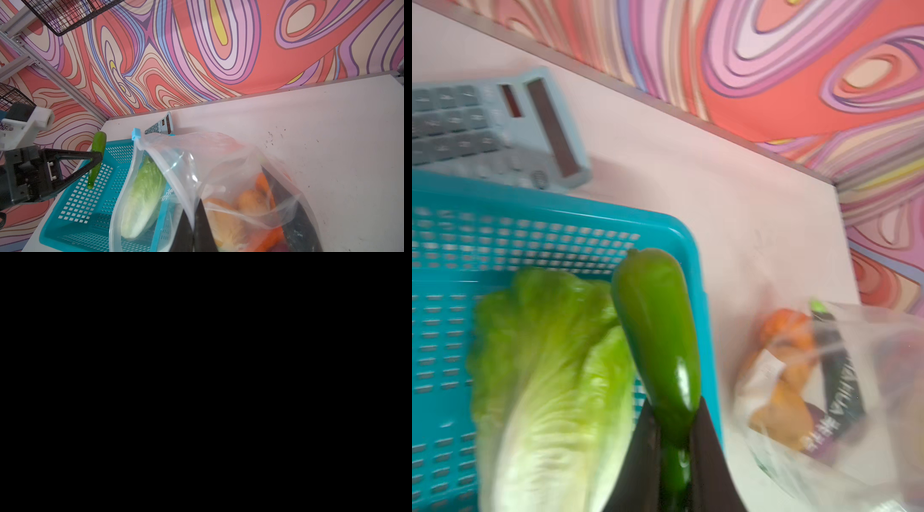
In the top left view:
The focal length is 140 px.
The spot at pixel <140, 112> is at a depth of 74.9 centimetres.
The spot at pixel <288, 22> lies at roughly 36.8 centimetres from the camera.
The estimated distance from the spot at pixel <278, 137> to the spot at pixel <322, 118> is 11.9 centimetres.
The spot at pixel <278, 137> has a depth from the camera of 38.2 centimetres.
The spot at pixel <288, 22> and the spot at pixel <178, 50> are 32.0 centimetres apart.
